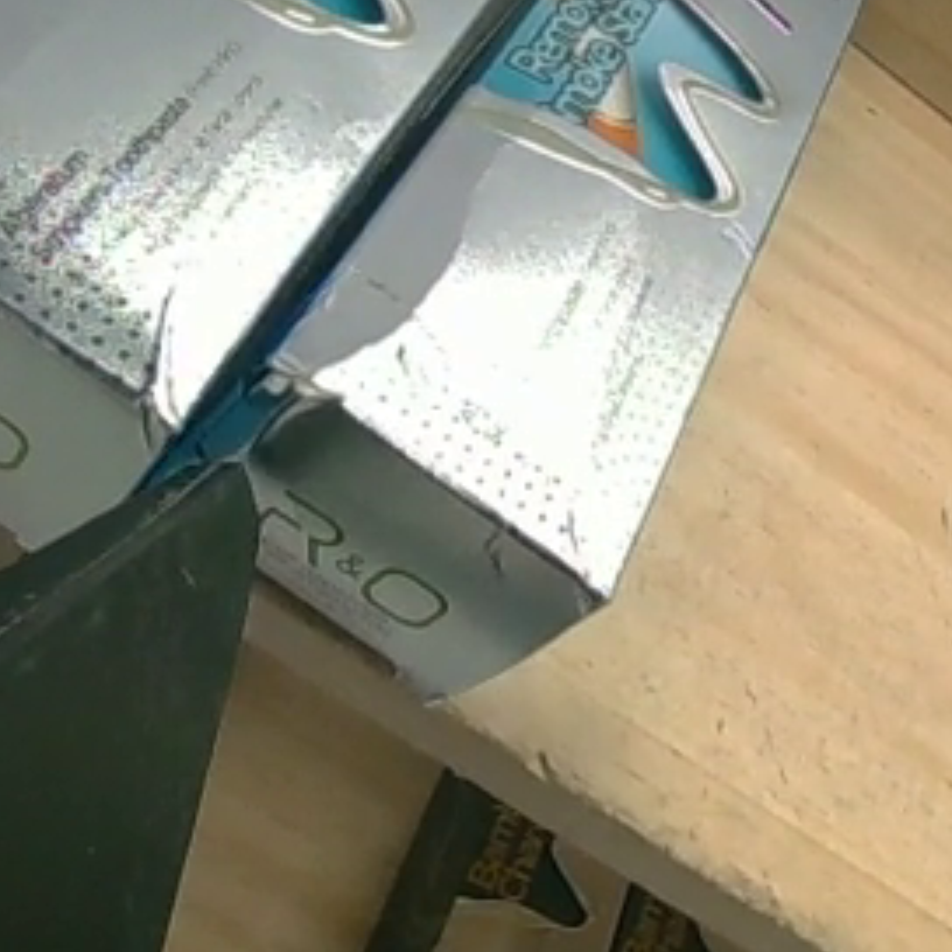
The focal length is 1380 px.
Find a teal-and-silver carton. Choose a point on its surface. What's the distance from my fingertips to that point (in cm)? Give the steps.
Where the fingertips would meet: at (603, 501), depth ≈ 14.9 cm
Teal-and-silver carton: at (484, 390), depth ≈ 15.6 cm
Ahead = object depth − fingertip depth = 15.6 − 14.9 = 0.7 cm
Right of the fingertips ≈ -1.4 cm
Down from the fingertips ≈ -1.2 cm
Straight-line distance = √(ahead² + right² + down²) = √(0.7² + (-1.4)² + (-1.2)²) = 2.0 cm
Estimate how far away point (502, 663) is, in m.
0.17
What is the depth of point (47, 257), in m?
0.13
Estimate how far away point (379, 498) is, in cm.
15.1
